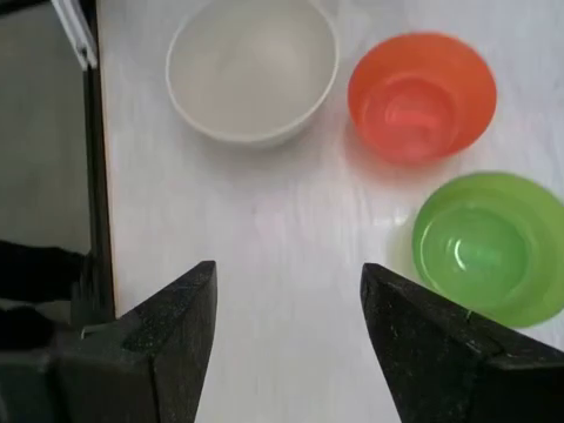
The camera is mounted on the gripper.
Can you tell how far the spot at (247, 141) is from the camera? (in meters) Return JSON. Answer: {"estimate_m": 0.333}
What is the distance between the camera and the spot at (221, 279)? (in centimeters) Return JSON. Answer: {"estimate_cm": 36.6}
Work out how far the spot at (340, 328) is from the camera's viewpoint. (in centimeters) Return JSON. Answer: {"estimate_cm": 34.3}
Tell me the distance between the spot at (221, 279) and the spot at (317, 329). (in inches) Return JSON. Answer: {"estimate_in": 4.0}
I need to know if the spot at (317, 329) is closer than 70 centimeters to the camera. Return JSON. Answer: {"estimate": true}
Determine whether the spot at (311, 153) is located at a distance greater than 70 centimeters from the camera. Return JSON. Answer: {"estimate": false}
